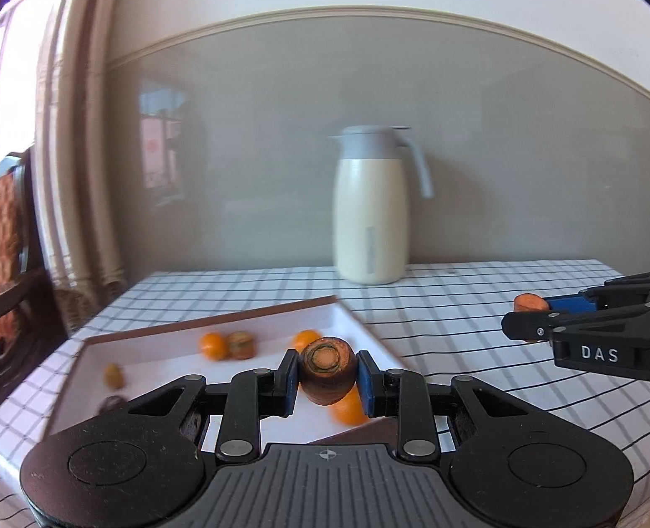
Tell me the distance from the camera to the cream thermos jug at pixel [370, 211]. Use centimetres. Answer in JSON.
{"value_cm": 50.5}
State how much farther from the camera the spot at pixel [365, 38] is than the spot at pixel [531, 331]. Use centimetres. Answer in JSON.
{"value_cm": 37.4}
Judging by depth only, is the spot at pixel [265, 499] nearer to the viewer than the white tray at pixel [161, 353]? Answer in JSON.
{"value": true}
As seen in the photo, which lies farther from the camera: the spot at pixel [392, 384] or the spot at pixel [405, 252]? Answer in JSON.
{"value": "spot at pixel [405, 252]"}
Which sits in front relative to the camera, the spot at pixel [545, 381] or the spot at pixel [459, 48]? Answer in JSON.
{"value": "spot at pixel [545, 381]"}
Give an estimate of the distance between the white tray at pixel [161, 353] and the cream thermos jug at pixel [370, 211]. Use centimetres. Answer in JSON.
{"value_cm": 37.6}
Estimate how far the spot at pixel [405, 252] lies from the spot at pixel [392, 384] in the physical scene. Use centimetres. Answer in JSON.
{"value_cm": 47.3}
